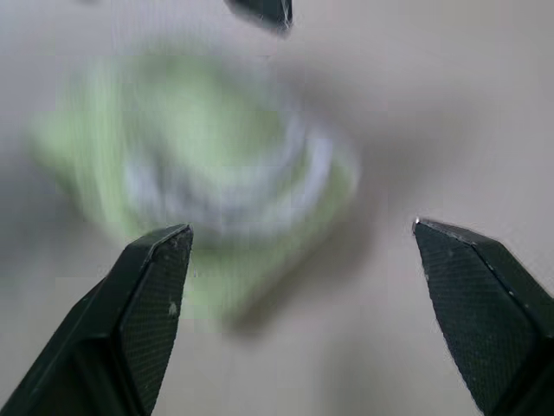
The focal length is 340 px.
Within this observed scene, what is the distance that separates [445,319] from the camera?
0.277 ft

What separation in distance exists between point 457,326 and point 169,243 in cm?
7.1

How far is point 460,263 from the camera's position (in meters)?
0.077

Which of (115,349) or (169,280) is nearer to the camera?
(115,349)

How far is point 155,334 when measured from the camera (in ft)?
0.235

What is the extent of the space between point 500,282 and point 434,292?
2.7cm

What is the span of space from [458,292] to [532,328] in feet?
0.067

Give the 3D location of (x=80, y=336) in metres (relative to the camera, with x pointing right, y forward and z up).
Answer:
(-0.032, 0.056, -0.021)

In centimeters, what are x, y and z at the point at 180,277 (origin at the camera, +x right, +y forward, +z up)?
(-2.5, 9.2, -1.9)

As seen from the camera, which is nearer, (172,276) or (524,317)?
(524,317)

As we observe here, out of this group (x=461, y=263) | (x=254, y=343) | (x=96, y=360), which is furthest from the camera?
(x=254, y=343)

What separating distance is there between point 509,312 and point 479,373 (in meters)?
0.018

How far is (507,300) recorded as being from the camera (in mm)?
63

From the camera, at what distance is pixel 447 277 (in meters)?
0.084

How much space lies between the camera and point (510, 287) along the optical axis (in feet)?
0.208

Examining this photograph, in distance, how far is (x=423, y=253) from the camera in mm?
96

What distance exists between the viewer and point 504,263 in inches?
2.70
